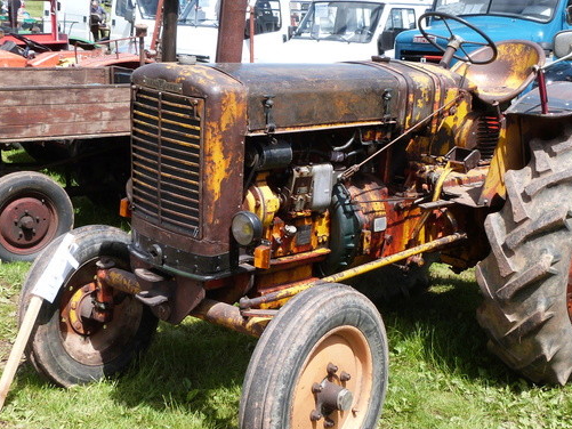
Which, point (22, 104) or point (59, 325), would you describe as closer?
point (59, 325)

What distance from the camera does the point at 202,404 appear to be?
3.78 meters

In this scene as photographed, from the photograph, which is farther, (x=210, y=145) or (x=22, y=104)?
(x=22, y=104)

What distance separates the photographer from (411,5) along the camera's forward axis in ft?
43.7

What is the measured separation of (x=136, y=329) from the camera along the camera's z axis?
4017 millimetres

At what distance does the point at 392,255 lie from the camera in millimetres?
3918

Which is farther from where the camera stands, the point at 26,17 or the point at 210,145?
the point at 26,17

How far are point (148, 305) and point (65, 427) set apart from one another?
64 centimetres

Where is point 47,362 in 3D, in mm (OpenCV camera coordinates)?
(-1048, 650, 3735)

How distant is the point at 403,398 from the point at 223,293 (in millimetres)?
995

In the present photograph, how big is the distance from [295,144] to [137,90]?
686 mm

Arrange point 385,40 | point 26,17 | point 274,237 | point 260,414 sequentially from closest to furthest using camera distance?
point 260,414
point 274,237
point 385,40
point 26,17

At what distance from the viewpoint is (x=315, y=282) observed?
3.54 meters

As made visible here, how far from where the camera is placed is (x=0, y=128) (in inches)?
224

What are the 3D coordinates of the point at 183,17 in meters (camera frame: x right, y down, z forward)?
(-1.90, -3.66, 15.67)

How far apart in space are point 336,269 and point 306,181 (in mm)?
511

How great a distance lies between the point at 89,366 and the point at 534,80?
9.25 ft

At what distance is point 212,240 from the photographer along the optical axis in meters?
3.26

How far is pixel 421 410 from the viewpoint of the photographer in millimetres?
3758

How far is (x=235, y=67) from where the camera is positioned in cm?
338

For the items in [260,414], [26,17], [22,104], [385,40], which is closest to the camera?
[260,414]

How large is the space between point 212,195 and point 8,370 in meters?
1.18

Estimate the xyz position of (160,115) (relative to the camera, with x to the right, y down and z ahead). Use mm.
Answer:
(-495, -390, 3336)
